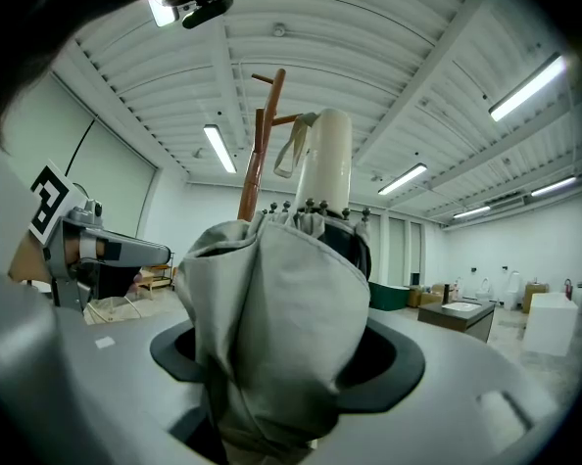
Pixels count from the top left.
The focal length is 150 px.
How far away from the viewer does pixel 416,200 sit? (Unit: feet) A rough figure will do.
10 feet
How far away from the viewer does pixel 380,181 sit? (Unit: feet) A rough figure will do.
9 feet
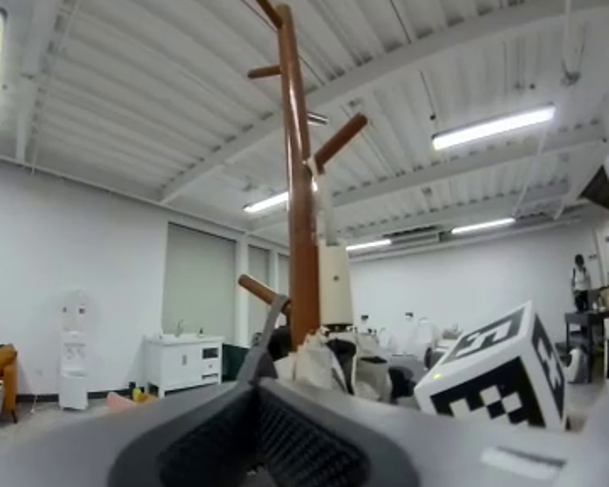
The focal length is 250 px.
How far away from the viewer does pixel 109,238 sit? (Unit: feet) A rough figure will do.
8 feet
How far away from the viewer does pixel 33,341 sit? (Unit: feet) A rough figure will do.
5 feet
